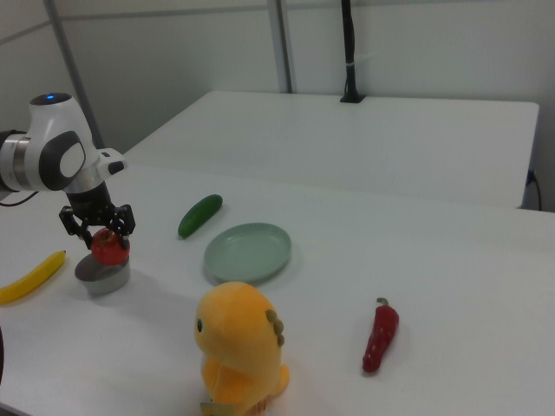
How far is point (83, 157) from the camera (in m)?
0.923
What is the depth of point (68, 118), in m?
0.904
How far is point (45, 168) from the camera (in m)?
0.848
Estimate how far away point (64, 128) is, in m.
0.895
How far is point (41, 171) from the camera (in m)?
0.846
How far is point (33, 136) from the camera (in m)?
0.863
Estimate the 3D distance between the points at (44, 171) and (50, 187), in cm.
3.5
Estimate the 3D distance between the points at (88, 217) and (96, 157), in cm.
13.9
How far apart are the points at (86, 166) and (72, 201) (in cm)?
9.0
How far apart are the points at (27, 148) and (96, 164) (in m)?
0.153
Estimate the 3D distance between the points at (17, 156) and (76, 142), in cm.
9.5
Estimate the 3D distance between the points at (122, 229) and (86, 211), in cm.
9.4
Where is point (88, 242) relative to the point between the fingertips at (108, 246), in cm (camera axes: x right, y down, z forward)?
-3.9, -1.0, -1.2
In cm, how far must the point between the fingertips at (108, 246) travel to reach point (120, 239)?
4.9
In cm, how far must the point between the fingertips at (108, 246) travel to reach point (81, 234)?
6.4
